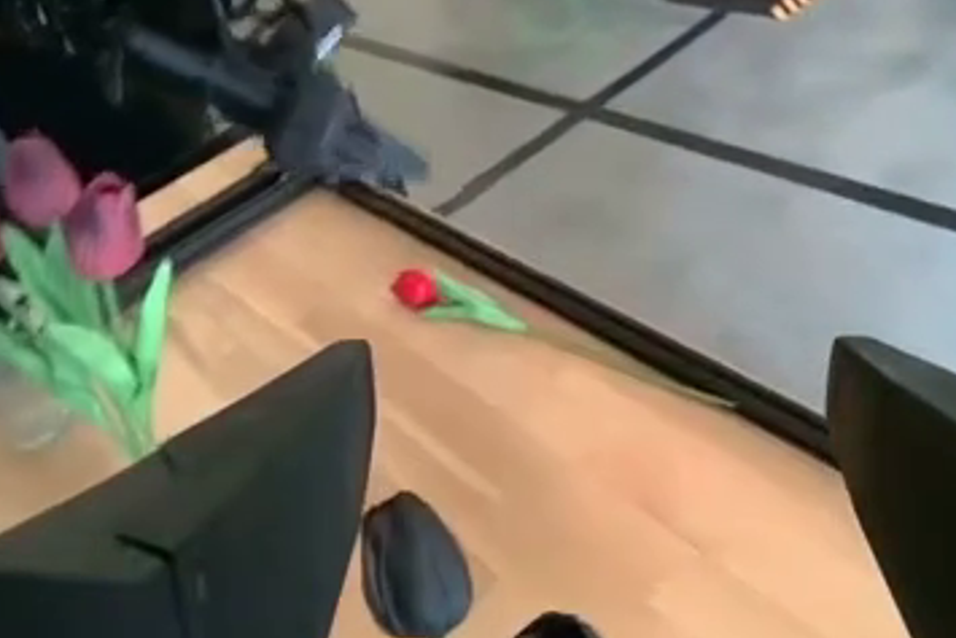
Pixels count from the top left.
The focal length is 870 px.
If this photo were flipped vertically, which side of the dark flower at pixel (x=418, y=590) would the vase at pixel (x=17, y=405) appear on, left or right?

left

To get the pink-purple tulip at pixel (x=100, y=224) more centred, should the arm rotate the camera a bit left?

yes

If the dark flower at pixel (x=418, y=590) were moved to the other side of the vase at pixel (x=17, y=405), which way would it travel in the picture, right or left?

left

Would the pink-purple tulip at pixel (x=100, y=224) be in the half of this photo touching the neighbouring image if the neighbour went on the left?

yes

